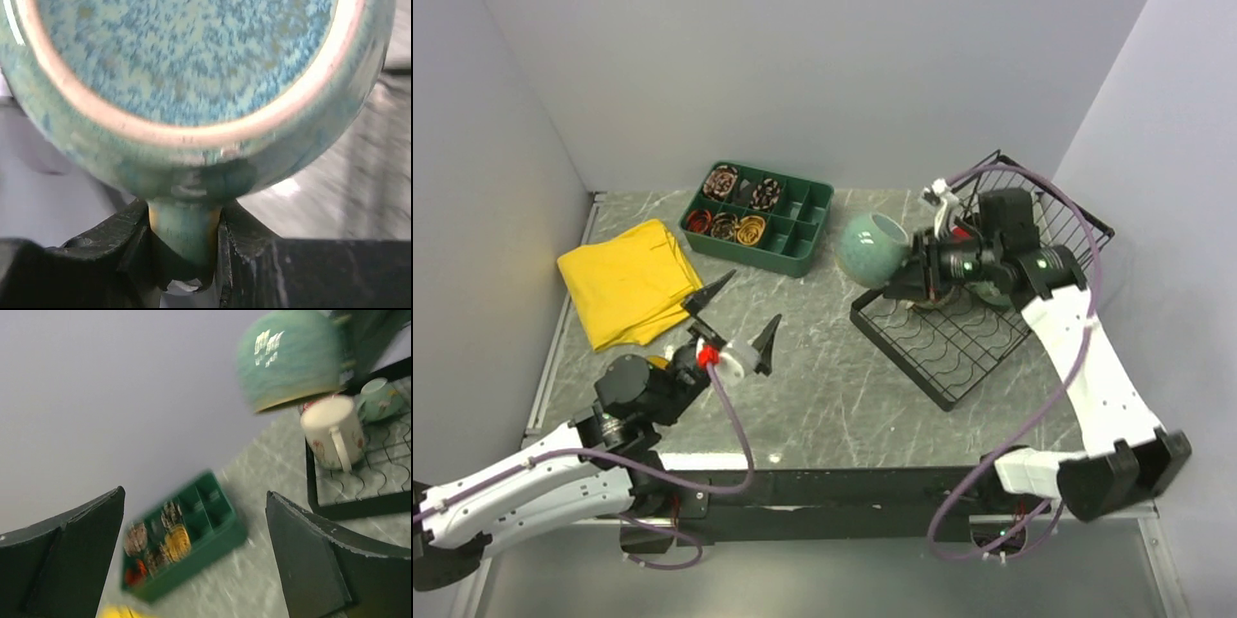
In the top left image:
The handle at (185, 236) appears at a camera distance of 10cm.
Taking depth into account, the handle at (185, 236) and point (209, 154) are 3cm apart.
Point (97, 23) has a depth from the camera of 8cm.
The distance from the camera to point (36, 14) is 7cm.
